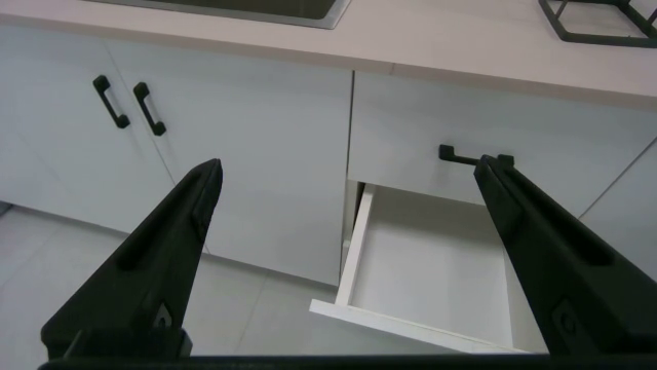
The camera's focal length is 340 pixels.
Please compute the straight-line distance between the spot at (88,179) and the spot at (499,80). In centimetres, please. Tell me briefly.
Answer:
They're about 89.0 cm apart.
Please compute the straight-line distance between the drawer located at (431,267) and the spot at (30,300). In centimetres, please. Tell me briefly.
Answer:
They're about 113.5 cm apart.
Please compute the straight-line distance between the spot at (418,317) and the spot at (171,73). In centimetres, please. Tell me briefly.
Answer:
They're about 57.8 cm apart.
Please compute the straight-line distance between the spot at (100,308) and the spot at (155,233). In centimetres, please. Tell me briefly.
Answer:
They're about 2.5 cm apart.
